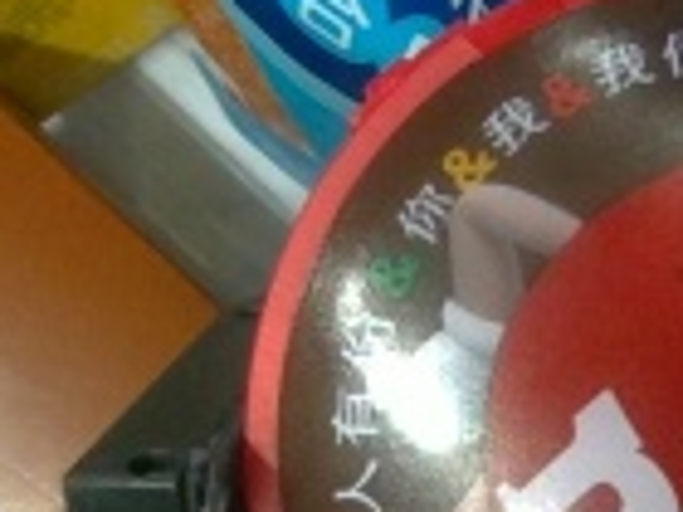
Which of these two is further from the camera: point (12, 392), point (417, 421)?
point (12, 392)

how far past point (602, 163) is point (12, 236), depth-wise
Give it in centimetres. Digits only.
10.4

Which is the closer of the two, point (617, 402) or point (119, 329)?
point (617, 402)

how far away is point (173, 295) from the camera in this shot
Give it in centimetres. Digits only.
17.1

